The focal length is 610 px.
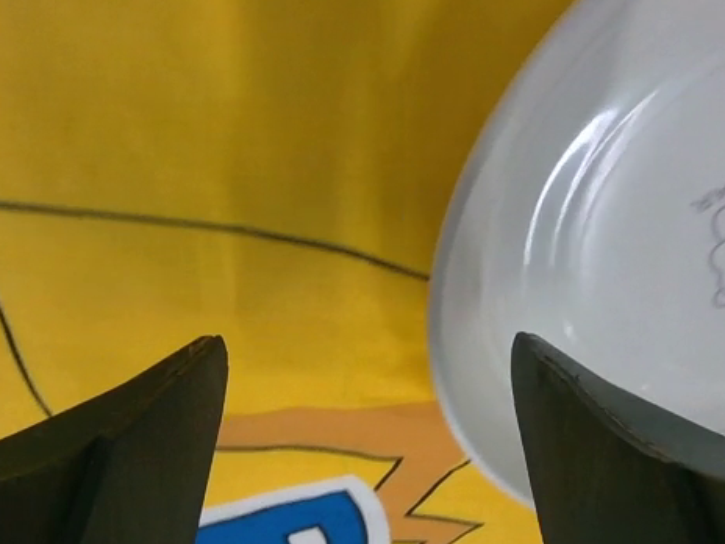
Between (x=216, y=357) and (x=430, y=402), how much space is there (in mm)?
75

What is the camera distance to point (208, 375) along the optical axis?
13.3 centimetres

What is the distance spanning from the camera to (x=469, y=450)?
0.17m

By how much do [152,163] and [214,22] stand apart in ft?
0.11

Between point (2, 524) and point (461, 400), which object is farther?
point (461, 400)

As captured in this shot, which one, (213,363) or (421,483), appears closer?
(213,363)

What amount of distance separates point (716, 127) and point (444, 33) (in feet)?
0.23

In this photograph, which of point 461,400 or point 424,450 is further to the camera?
point 424,450

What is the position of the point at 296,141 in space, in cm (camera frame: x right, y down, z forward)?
(-1.5, -2.9, 13.7)

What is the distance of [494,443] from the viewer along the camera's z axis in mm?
171

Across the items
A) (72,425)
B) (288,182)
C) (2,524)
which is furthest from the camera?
(288,182)

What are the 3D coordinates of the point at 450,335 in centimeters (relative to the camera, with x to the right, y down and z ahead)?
(2.2, 1.6, 15.1)

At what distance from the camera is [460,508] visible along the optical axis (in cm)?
22.2

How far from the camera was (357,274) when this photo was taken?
15.9 centimetres

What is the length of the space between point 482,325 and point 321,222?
0.05 m

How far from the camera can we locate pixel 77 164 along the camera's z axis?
0.14 m

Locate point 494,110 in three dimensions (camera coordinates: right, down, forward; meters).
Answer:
(0.029, -0.035, 0.132)

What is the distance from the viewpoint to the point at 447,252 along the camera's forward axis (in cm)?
14.0

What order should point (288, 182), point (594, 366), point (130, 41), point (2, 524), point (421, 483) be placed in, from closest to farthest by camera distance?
point (2, 524), point (130, 41), point (288, 182), point (594, 366), point (421, 483)

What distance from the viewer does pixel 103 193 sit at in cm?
13.9

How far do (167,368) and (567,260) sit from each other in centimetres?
10.2

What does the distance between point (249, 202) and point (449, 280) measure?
0.05m

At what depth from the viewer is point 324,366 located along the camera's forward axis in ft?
0.58
